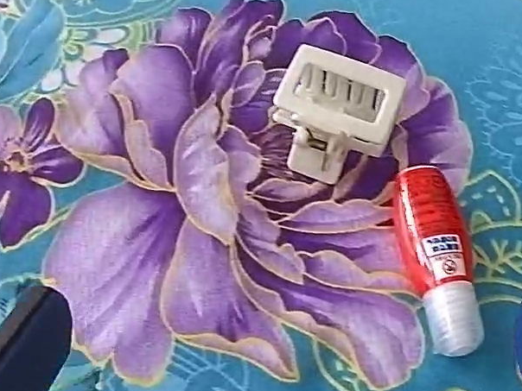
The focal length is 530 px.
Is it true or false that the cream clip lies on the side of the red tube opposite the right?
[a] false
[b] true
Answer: b
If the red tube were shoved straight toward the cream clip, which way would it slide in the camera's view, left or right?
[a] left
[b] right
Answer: a
